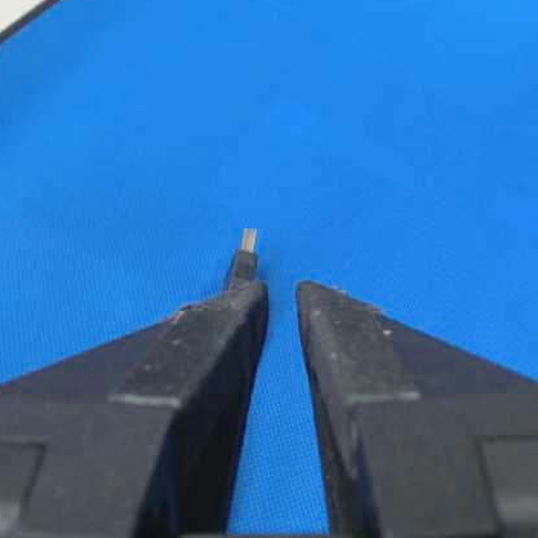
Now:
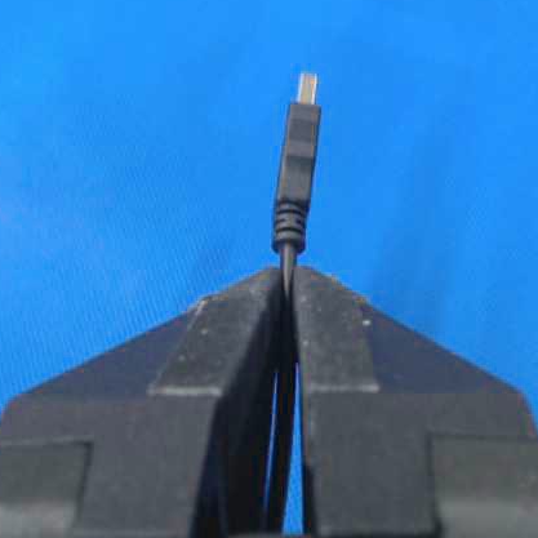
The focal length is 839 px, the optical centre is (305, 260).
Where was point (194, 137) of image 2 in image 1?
[209, 202]
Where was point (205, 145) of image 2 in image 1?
[218, 210]
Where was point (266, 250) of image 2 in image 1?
hidden
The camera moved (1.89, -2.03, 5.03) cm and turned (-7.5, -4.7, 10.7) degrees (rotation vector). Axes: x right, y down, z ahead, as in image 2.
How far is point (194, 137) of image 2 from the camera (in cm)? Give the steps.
Match in image 1: (209, 202)
Lens distortion: small
Corrected for the turn = (209, 202) rotated by (7.5, 4.7, -10.7) degrees = (257, 104)
Disparity in x = 257 - 194 = 63 px
Pixels from centre = 257 - 305 = -48 px
Depth = (focal length * move right - pixels from centre * move ahead) / disparity = (839 * 1.89 - (-48) * 5.03) / 63 = (1585.71 - (-241.44)) / 63 = 1827.15 / 63 = 29.0 cm
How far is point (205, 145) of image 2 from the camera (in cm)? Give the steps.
Match in image 1: (218, 210)
Lens distortion: small
Corrected for the turn = (218, 210) rotated by (7.5, 4.7, -10.7) degrees = (268, 110)
Disparity in x = 268 - 205 = 63 px
Pixels from centre = 268 - 305 = -37 px
Depth = (focal length * move right - pixels from centre * move ahead) / disparity = (839 * 1.89 - (-37) * 5.03) / 63 = (1585.71 - (-186.11)) / 63 = 1771.82 / 63 = 28.1 cm
